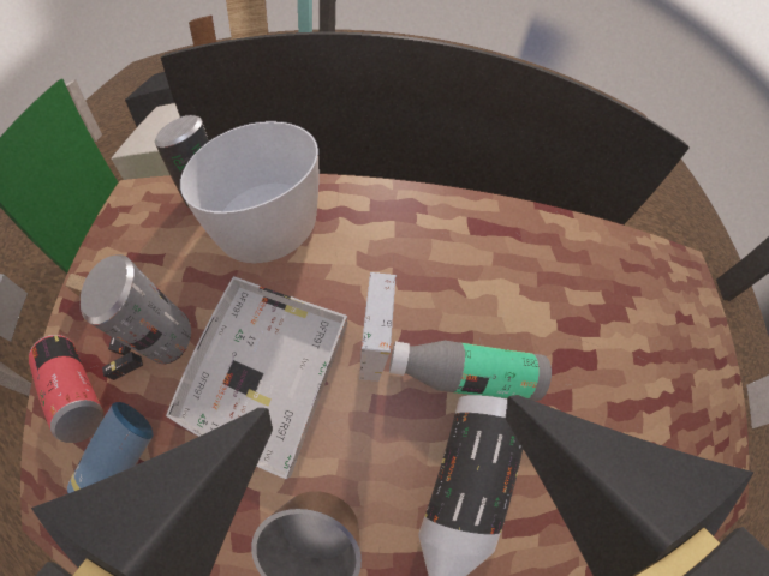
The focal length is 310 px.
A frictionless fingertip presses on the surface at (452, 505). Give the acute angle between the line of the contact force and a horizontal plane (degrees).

about 46°

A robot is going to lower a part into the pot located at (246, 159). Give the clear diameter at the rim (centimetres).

about 15.2 cm

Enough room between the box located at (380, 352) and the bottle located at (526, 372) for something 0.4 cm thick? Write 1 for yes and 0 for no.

1

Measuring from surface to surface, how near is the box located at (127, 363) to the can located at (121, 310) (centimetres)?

about 1.2 cm

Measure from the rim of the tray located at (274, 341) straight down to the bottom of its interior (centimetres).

about 2.0 cm

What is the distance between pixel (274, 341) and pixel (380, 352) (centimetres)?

about 14.5 cm

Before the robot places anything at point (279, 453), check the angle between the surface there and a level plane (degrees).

about 0°

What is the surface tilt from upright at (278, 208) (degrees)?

about 1°

